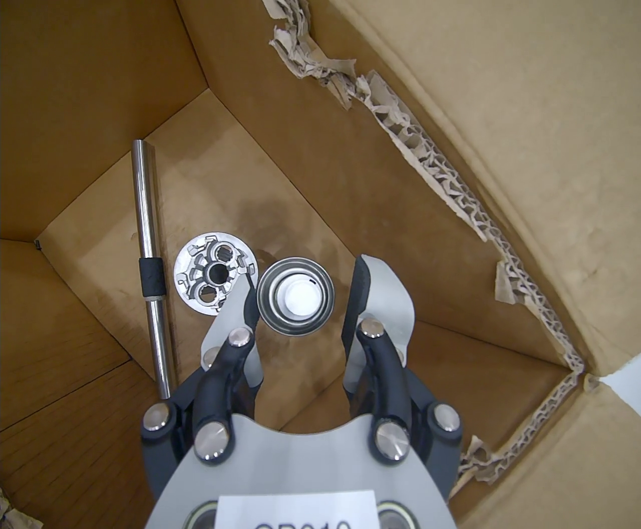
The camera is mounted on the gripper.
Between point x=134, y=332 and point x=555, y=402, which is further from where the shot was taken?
point x=134, y=332
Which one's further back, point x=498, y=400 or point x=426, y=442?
point x=498, y=400
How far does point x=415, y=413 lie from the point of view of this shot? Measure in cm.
7
